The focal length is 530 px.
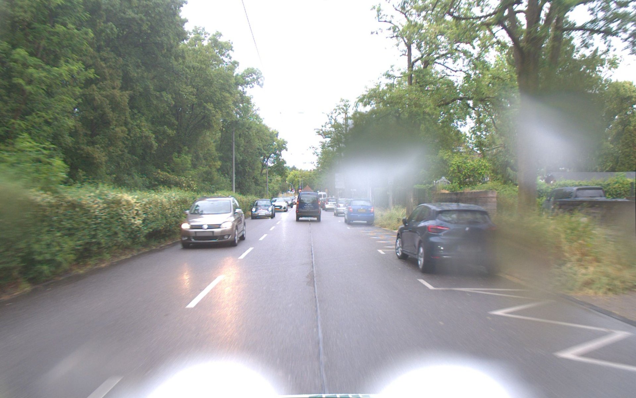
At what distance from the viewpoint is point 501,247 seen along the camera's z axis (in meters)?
11.0

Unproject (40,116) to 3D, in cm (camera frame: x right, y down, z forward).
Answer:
(-1263, -335, 2389)

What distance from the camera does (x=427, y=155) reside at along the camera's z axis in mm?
51881

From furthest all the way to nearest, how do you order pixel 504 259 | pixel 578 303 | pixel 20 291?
pixel 504 259, pixel 20 291, pixel 578 303

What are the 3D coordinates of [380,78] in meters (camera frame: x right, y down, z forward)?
(2.75, -5.35, 25.65)

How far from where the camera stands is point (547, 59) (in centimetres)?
1244

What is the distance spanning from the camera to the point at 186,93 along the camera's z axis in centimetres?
4740

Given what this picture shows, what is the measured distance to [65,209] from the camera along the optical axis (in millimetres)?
10455

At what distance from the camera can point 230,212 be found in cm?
1790

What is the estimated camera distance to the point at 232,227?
56.4 feet

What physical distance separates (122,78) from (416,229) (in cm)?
2732

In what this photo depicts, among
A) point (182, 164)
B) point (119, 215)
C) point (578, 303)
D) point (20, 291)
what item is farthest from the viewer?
point (182, 164)

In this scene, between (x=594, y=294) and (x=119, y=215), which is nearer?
(x=594, y=294)

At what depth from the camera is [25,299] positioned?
9317mm

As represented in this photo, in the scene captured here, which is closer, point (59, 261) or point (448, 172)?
point (59, 261)

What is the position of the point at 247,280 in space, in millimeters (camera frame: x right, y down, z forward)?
(-1384, 1487, 9840)

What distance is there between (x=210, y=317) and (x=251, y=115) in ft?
240

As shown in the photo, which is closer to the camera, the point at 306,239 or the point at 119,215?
the point at 119,215

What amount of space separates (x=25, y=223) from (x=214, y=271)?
3662 millimetres

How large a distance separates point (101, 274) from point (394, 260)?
22.5 ft

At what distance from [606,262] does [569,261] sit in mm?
598

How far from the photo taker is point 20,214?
29.0ft

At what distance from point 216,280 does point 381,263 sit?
4437 mm
